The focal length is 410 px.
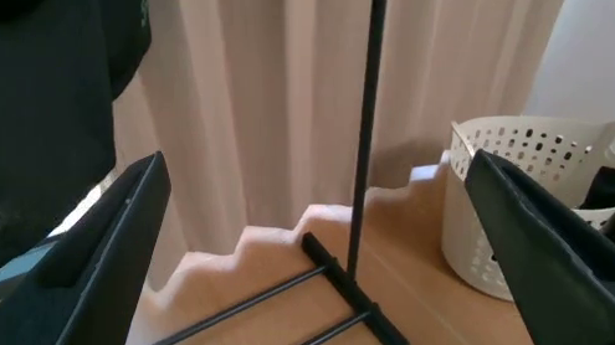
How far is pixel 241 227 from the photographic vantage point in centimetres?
106.0

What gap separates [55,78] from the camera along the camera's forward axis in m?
0.368

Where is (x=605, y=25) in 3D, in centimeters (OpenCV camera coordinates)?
(85.8, -42.5, 120.4)

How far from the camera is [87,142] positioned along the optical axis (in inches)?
16.47

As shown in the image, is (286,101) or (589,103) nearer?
(286,101)

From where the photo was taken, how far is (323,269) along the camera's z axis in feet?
3.317

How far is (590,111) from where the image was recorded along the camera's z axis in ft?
4.272

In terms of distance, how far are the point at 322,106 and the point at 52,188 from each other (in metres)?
0.719

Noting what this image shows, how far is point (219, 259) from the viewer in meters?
1.055

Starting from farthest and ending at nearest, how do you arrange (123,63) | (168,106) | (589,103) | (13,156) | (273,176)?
(589,103), (273,176), (168,106), (123,63), (13,156)

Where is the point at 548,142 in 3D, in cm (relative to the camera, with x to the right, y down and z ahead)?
(61.4, -7.8, 105.7)

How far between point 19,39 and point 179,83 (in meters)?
0.419

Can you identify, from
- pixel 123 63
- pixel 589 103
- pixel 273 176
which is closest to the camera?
pixel 123 63

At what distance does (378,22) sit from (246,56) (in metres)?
0.329

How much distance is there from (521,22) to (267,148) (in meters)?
0.874

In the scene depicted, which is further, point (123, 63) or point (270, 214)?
point (270, 214)

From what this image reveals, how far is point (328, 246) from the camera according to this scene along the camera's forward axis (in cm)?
110.6

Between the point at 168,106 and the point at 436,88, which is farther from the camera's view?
the point at 436,88

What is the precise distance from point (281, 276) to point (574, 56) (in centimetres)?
112.8

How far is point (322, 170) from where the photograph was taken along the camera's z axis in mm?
1124

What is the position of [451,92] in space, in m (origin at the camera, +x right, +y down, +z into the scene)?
(0.423, -0.236, 1.218)

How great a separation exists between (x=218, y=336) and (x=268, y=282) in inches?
7.33

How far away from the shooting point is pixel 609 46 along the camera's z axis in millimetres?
1213
